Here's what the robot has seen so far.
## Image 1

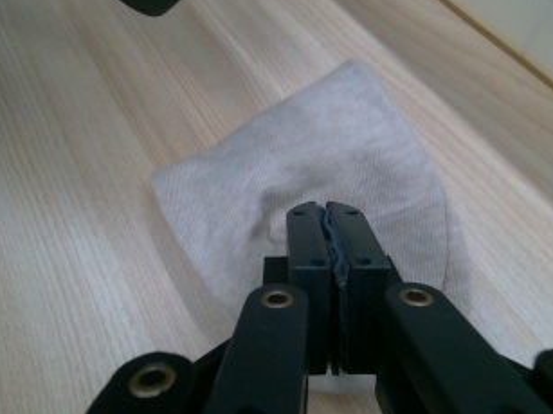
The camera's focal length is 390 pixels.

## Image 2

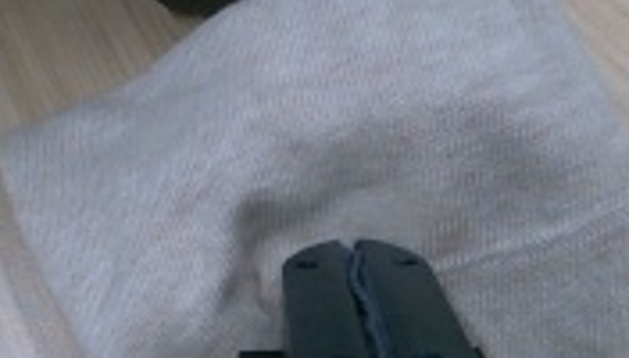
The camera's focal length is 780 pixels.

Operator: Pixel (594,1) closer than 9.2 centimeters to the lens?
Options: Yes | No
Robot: No
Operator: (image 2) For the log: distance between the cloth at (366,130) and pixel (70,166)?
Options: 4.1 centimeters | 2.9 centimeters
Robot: 4.1 centimeters
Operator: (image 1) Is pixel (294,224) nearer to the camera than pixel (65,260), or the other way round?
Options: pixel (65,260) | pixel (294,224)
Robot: pixel (294,224)
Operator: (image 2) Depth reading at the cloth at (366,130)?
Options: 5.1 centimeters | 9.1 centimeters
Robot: 9.1 centimeters
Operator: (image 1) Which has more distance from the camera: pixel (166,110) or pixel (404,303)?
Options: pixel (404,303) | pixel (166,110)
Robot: pixel (166,110)
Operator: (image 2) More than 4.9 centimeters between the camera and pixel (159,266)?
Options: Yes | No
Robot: Yes
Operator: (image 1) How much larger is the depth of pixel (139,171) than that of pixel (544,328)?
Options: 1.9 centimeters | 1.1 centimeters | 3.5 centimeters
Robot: 3.5 centimeters
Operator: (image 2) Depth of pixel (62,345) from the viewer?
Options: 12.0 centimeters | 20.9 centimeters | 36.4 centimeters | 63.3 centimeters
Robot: 12.0 centimeters
